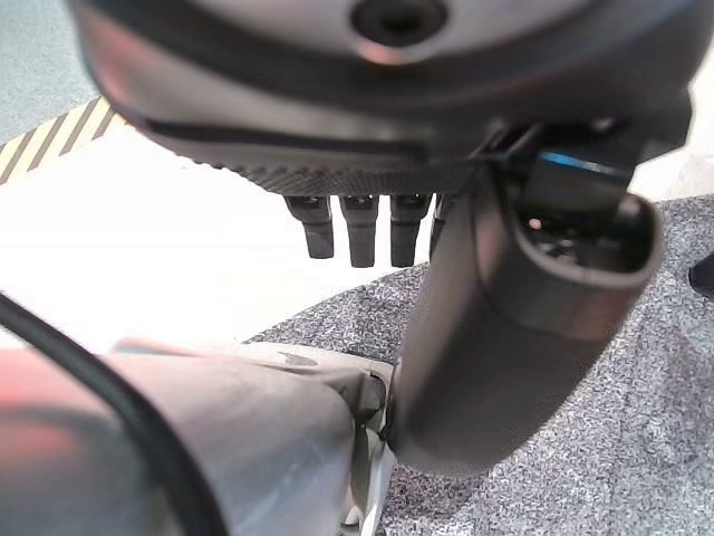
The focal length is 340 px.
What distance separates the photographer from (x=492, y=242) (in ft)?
0.201

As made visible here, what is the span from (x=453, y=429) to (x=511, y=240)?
55mm

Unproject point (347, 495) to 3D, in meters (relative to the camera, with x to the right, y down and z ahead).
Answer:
(-0.009, 0.075, 0.119)

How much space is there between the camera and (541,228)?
0.059 m

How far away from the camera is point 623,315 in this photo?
60mm

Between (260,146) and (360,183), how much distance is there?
26 millimetres

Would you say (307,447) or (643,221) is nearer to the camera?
(643,221)

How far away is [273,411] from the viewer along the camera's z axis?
0.296ft

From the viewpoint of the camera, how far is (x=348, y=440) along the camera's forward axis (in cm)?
11.4

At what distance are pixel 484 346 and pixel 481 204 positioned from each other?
0.094ft

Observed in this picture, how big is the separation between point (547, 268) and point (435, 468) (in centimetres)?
7.7

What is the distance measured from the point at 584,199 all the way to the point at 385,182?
0.129ft

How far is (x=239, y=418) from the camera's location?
80 mm

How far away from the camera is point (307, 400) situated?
0.341ft

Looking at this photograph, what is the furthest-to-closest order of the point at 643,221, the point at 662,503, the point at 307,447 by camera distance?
the point at 662,503
the point at 307,447
the point at 643,221

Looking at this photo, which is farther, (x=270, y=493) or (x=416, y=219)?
(x=416, y=219)

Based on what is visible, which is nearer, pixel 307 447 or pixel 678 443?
pixel 307 447

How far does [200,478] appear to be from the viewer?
6.1 cm

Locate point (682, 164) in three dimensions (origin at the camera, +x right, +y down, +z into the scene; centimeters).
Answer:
(42.8, -16.2, 47.3)

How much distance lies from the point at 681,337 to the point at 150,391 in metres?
0.559

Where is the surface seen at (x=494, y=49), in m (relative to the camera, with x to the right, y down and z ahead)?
(0.016, -0.031, 0.046)

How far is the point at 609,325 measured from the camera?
6.1 centimetres

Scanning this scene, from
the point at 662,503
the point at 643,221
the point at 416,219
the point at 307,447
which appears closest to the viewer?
the point at 643,221
